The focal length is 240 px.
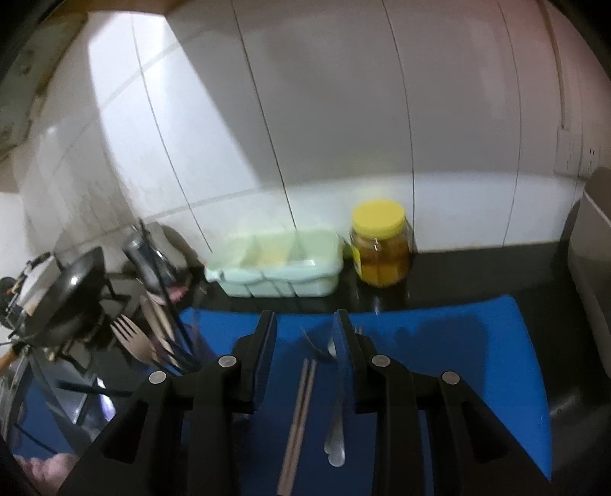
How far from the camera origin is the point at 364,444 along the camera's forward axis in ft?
0.579

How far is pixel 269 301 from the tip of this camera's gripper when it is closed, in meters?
0.258

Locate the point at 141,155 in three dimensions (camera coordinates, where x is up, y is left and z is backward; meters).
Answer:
(0.198, 0.327, -0.348)

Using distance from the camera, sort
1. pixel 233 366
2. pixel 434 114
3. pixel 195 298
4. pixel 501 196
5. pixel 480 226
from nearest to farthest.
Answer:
pixel 233 366 → pixel 434 114 → pixel 501 196 → pixel 480 226 → pixel 195 298

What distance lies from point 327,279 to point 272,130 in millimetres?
231

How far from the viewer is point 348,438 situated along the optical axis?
18.6 cm

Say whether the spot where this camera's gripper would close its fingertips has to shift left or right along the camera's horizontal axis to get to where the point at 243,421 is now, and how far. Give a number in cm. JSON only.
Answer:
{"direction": "left", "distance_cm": 7.6}

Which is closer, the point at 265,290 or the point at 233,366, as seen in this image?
the point at 233,366

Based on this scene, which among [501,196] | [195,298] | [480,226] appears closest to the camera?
[501,196]

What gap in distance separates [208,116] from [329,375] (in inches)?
15.88

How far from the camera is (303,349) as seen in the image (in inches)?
11.42

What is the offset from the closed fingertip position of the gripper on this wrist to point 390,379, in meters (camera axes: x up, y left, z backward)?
(-0.005, -0.027, 0.061)

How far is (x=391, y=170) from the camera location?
1.013 ft

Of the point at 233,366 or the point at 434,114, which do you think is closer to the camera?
the point at 233,366

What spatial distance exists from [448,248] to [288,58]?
399 millimetres

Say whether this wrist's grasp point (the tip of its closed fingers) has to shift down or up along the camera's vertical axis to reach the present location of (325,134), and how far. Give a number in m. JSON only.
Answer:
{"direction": "up", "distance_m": 0.205}

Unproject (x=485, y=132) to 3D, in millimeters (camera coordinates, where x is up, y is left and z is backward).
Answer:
(180, -262, -233)

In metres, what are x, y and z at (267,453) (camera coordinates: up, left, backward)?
(-0.214, 0.042, -0.185)

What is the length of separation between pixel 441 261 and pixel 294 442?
34.9 cm

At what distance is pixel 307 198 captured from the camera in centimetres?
36.3

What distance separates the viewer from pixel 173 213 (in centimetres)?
42.4

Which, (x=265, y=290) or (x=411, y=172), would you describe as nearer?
(x=411, y=172)

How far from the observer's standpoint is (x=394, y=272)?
1.054ft

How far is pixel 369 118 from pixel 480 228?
0.268 metres

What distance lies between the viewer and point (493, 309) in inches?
9.76

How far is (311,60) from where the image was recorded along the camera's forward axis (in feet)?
0.749

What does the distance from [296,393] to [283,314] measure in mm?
129
